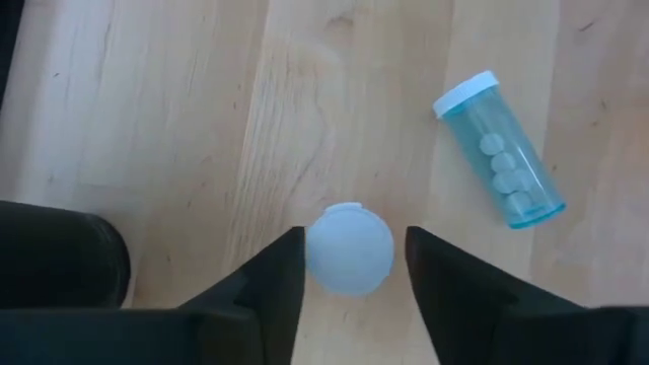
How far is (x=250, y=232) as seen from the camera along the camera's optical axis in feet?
0.54

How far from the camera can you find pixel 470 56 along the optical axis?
5.99 inches

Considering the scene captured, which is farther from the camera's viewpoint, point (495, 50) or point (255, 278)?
point (495, 50)

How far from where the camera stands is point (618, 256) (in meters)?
0.14

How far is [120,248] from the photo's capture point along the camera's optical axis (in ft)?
0.56

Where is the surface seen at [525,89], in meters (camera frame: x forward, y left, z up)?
(0.147, -0.090, 0.043)

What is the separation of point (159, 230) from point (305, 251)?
11.0cm

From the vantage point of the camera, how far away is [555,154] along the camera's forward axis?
142mm

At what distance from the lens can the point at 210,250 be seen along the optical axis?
0.545 feet

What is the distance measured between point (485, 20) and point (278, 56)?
101mm

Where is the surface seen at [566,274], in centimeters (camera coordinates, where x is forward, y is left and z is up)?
(13.7, -10.1, -3.8)

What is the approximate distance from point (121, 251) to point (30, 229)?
1.85 inches

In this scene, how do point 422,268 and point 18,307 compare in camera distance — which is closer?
point 422,268

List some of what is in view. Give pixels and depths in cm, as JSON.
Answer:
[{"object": "light blue bottle", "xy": [499, 150], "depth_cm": 12.9}]

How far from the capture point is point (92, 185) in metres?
0.18

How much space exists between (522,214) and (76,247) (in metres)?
0.19

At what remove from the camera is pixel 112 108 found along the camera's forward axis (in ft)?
0.60
